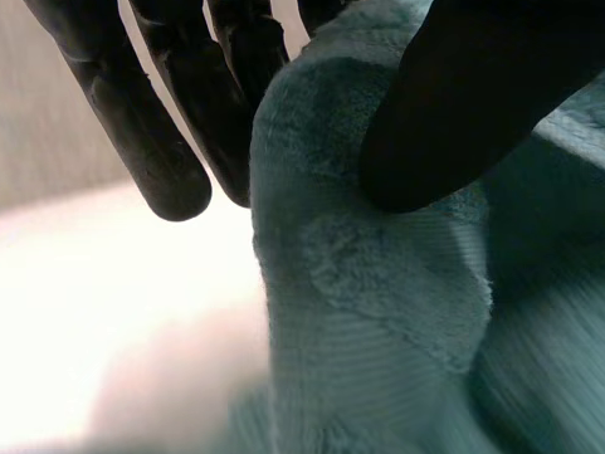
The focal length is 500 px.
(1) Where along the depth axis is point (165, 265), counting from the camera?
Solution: 373 millimeters or so.
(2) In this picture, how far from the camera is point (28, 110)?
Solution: Somewhere near 553 millimeters.
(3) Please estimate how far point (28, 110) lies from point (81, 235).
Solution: Roughly 204 millimeters.
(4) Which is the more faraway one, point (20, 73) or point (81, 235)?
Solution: I'd go with point (20, 73).
